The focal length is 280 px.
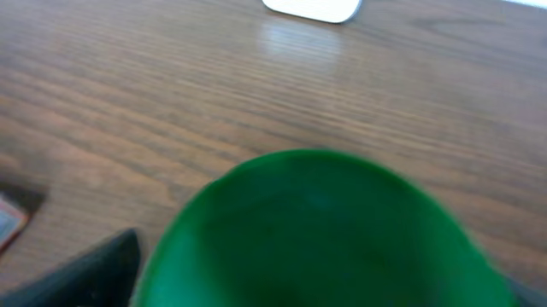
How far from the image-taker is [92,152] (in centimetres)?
15.4

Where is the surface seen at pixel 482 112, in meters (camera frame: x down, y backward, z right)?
(-0.030, -0.208, 0.160)

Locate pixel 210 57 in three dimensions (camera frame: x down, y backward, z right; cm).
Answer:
(-7.3, -21.2, -4.6)

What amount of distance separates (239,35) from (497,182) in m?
0.21

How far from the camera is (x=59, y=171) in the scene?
0.14 meters

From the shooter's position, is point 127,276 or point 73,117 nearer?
point 127,276

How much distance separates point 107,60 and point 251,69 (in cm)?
10.4

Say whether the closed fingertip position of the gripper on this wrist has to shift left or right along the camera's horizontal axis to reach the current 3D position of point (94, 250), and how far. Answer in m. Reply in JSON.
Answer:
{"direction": "left", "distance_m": 0.051}

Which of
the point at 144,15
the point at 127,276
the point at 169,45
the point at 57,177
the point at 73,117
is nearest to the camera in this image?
the point at 127,276

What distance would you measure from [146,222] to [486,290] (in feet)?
0.43

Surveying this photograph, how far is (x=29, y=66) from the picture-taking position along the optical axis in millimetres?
187

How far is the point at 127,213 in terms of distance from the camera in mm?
136

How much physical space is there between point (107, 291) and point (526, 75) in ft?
1.11

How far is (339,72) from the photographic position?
0.714ft

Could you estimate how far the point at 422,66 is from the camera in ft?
0.77

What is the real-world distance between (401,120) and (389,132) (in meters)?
0.02

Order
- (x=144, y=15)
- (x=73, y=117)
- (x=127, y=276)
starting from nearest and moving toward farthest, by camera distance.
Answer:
(x=127, y=276), (x=73, y=117), (x=144, y=15)

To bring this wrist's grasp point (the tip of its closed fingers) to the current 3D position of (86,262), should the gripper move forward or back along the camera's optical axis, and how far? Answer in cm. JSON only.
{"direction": "back", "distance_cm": 2.1}

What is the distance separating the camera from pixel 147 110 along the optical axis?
0.576 ft

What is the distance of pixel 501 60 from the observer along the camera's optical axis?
0.833 ft

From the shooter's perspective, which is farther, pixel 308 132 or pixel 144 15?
pixel 144 15

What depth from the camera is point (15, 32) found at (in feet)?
0.68

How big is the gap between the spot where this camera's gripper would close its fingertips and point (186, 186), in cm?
7.1

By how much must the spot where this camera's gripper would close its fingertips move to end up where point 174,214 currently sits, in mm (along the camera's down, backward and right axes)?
(-4, -43, -48)

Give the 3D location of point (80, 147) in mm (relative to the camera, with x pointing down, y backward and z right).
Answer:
(-2, -155, -107)

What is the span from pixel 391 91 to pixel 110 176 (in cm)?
19.8

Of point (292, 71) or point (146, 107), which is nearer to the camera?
point (146, 107)
